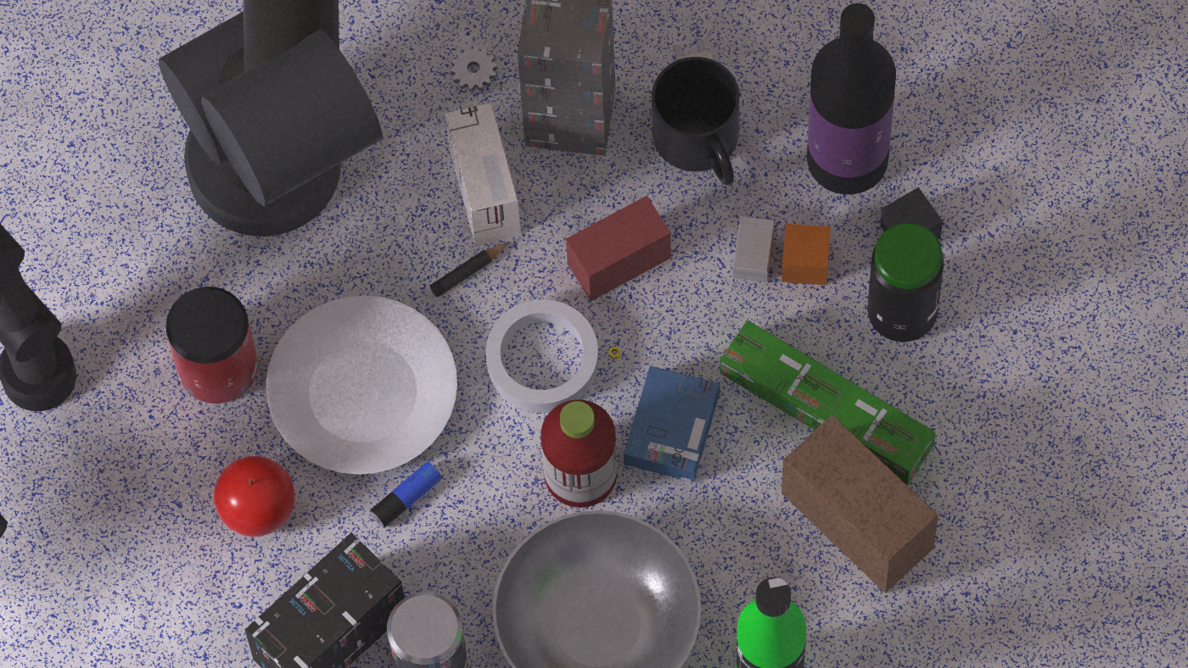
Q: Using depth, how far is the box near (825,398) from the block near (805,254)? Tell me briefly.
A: Best guess: 14 centimeters.
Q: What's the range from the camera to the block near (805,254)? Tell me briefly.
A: Approximately 440 centimeters.
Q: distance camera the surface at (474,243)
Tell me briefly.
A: About 445 centimeters from the camera.
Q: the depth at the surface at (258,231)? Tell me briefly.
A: Roughly 445 centimeters from the viewpoint.
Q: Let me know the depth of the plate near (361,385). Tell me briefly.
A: Depth: 440 centimeters.
